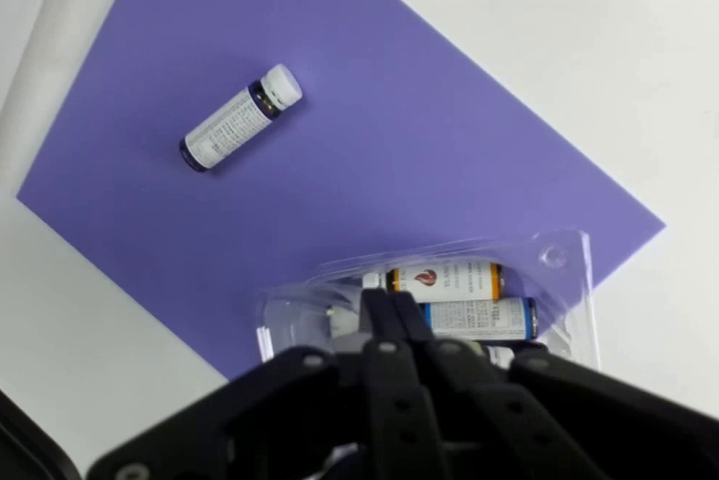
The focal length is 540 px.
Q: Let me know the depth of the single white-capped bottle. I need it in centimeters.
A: 31.0 cm
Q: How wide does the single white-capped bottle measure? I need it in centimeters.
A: 2.4 cm
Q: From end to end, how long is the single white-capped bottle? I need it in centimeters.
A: 8.1 cm
